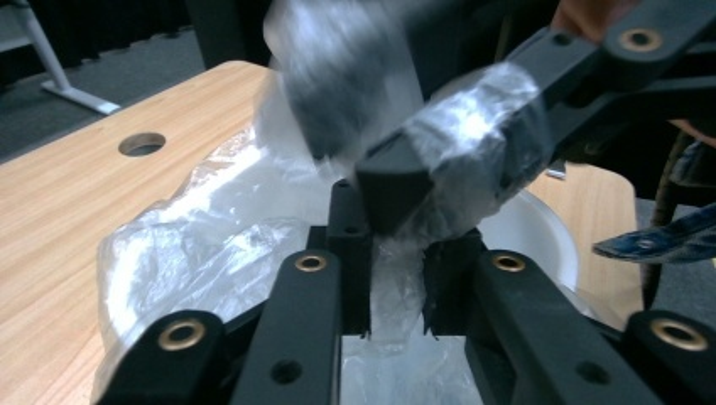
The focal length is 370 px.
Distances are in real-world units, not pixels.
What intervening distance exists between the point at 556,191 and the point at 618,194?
0.07 metres

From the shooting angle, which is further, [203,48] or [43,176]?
[203,48]

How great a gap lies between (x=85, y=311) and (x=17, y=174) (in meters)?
0.21

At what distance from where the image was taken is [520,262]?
77 mm

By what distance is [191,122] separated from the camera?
46.2cm

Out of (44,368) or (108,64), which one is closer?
(44,368)

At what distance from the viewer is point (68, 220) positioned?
328 mm

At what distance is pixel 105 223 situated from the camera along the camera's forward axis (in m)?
0.33

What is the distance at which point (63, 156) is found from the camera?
39.5cm

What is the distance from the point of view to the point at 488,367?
7.2 cm

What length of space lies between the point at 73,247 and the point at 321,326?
340 millimetres

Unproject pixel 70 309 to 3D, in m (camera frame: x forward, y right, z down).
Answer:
(0.264, -0.209, 0.078)

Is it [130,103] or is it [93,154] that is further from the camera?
[130,103]

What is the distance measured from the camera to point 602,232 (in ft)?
1.20

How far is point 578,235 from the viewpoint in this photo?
36.0cm

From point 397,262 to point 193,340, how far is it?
1.90 inches

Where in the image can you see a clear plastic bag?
[211, 245]

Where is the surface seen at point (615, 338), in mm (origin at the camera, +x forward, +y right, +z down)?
(62, 44, 23)
